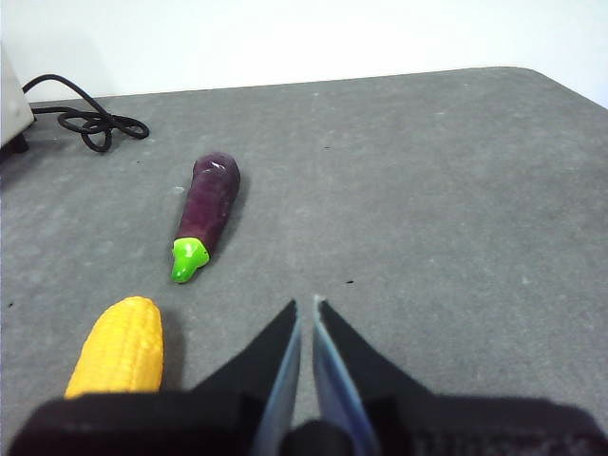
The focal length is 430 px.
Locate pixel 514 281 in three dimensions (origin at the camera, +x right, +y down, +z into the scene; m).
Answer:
(0.145, 0.040, 0.307)

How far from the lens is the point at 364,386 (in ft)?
0.265

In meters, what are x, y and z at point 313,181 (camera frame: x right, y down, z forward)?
(0.002, -0.046, 0.444)

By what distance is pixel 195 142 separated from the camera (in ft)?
1.780

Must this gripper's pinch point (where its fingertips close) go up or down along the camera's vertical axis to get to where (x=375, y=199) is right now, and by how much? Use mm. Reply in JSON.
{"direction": "up", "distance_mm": 51}

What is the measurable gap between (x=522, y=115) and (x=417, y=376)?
1.464ft

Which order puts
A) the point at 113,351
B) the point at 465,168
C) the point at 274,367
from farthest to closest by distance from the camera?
1. the point at 465,168
2. the point at 113,351
3. the point at 274,367

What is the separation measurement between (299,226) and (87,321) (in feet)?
0.580

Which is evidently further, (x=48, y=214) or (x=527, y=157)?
(x=527, y=157)

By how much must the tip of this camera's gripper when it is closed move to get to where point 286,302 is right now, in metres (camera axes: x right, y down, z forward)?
(-0.018, 0.028, 0.167)

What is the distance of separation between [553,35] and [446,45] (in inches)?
7.11

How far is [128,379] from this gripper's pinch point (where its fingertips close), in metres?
0.124

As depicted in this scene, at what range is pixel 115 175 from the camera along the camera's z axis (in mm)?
474

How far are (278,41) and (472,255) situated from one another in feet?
1.683

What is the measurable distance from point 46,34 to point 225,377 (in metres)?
0.767

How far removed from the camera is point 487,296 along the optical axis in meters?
0.296

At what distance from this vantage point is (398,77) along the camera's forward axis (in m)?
0.737

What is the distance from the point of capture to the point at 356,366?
88 mm

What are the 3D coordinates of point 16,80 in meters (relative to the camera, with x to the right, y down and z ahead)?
(-0.360, -0.178, 0.522)

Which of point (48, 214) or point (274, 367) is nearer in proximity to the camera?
point (274, 367)

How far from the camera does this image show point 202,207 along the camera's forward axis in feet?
1.144

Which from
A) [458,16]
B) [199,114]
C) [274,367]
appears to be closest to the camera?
[274,367]

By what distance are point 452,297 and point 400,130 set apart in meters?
0.301

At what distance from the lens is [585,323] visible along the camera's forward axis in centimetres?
27.3

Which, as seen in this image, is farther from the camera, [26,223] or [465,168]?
[465,168]

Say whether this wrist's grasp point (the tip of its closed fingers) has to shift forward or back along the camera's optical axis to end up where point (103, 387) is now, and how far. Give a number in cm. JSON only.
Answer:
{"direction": "forward", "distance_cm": 6.6}

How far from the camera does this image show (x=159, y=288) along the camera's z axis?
318mm
